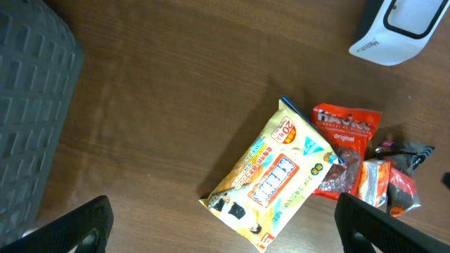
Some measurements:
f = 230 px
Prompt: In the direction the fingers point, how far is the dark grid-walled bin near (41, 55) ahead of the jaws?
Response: About 176mm

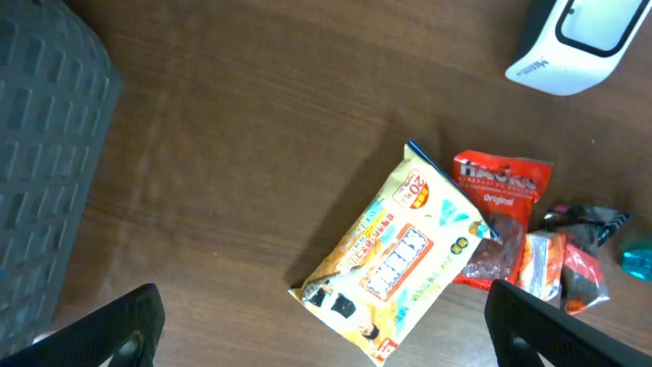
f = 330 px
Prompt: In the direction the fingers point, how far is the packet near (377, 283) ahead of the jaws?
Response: About 194mm

